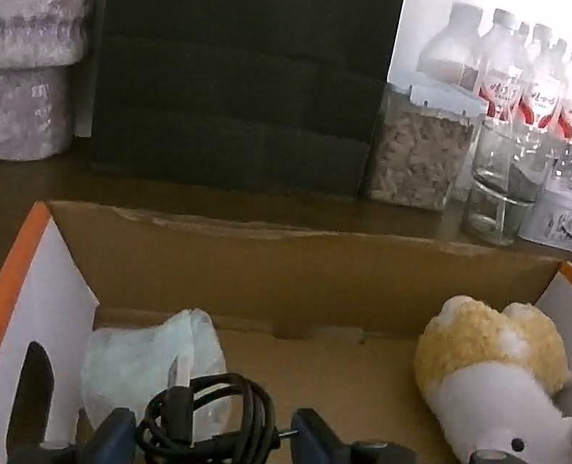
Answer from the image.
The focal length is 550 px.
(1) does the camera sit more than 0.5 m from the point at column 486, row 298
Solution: no
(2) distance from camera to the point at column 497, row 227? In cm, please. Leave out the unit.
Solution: 53.9
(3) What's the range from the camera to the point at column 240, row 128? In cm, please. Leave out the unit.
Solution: 48.8
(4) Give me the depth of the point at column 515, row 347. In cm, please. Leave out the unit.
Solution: 26.3
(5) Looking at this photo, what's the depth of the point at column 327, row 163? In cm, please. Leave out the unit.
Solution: 51.4
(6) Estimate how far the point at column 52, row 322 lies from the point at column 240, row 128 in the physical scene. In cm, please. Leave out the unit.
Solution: 30.0
